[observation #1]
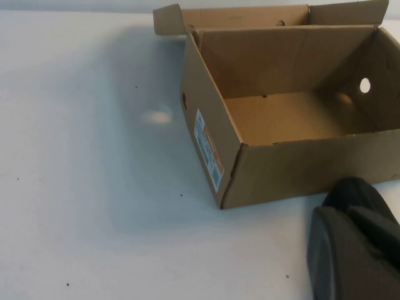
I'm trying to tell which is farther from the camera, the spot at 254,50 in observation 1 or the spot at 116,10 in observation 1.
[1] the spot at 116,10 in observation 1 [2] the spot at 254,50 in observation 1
[1]

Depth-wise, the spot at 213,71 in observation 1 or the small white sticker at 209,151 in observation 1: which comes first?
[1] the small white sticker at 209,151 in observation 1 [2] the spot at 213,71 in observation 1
[1]

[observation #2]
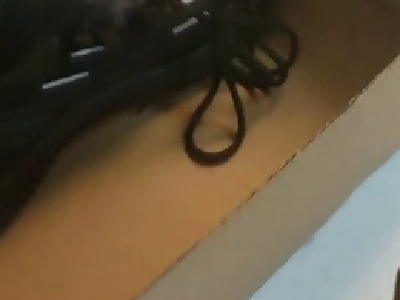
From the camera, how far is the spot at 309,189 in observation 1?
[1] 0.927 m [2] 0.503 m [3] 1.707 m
[2]

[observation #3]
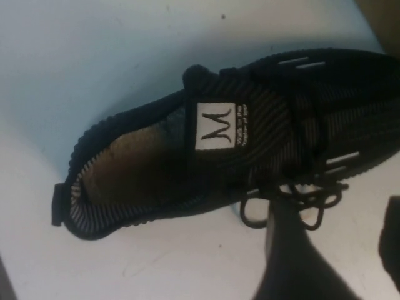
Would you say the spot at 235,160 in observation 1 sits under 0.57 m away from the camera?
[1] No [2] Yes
[2]

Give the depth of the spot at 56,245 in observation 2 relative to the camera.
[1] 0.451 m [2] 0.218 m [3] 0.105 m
[1]

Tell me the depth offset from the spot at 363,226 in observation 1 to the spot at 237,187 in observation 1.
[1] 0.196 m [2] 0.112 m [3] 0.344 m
[3]

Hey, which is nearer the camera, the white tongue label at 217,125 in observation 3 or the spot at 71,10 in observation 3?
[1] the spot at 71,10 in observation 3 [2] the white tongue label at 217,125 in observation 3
[2]

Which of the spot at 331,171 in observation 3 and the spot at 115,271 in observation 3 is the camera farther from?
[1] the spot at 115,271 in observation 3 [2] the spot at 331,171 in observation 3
[1]

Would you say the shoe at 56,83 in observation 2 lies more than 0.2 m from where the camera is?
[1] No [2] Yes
[2]

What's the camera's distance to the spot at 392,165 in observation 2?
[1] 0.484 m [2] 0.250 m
[1]

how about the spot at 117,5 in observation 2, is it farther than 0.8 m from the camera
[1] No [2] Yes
[1]

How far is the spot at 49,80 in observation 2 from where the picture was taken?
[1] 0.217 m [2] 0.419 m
[2]

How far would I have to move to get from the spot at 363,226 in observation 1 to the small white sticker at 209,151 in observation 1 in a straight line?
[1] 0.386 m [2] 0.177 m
[1]

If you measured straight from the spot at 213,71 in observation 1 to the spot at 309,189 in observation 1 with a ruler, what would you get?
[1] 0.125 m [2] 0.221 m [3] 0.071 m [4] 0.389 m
[2]

